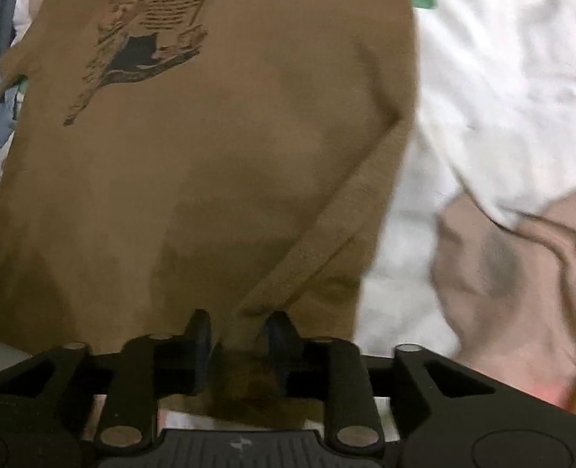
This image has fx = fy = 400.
Prompt: Distance between the point at (x=174, y=94) and the white bear-print bedsheet at (x=517, y=47) please
Response: 23.9 cm

Prompt: Tell me which of the white bear-print bedsheet at (x=517, y=47) and the point at (x=45, y=97) is more distant from the lens.
Response: the point at (x=45, y=97)

Prompt: Please identify which of the point at (x=531, y=124) and the point at (x=417, y=371) is nearest the camera.
Response: the point at (x=417, y=371)

Prompt: What is the depth value of the point at (x=362, y=194)?
Response: 18.2 cm

Prompt: Let me know whether the point at (x=116, y=12) is farther from the camera than 20 cm. True or false?
Response: true

Prompt: From this vantage point, how far off is the point at (x=174, y=94)?
Response: 28.8 cm

Prompt: What is the depth value of the point at (x=422, y=386)?
Response: 7.4 cm

